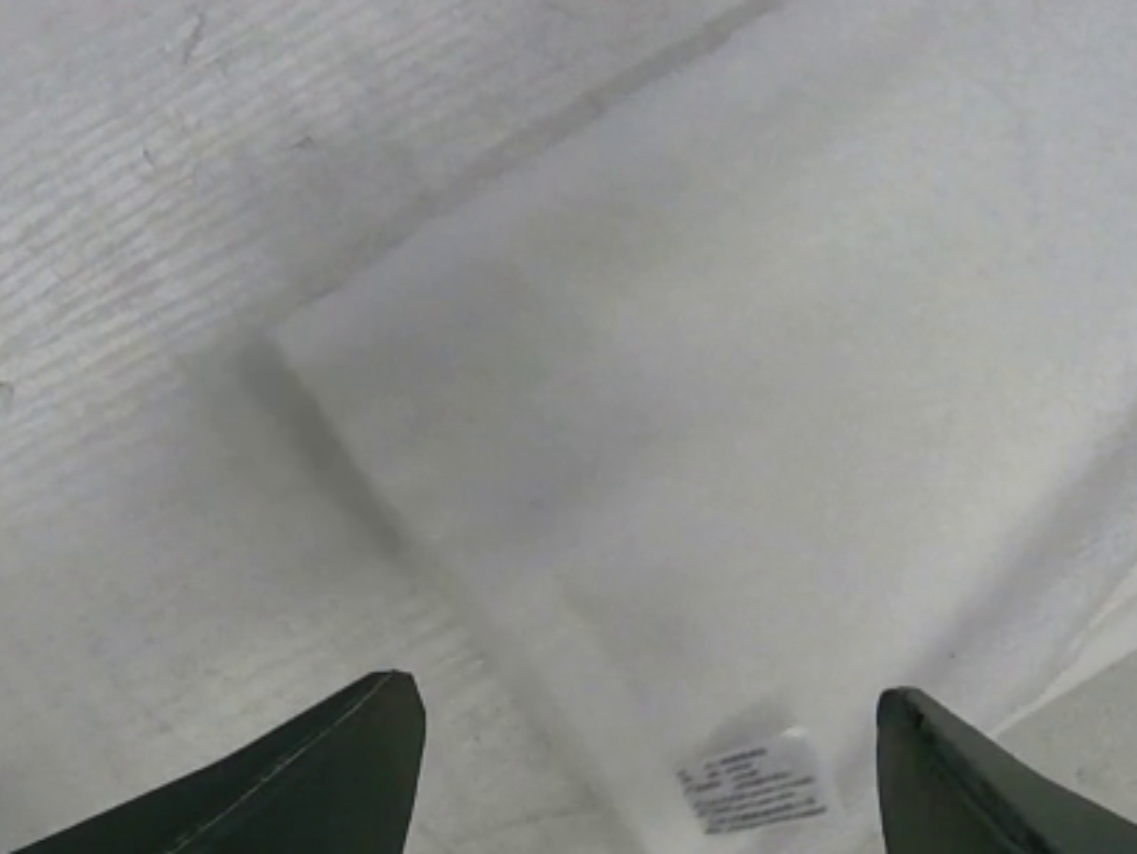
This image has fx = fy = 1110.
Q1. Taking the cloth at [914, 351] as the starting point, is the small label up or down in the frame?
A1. down

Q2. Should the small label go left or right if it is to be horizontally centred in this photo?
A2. left

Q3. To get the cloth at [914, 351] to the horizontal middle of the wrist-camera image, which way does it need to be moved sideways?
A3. left

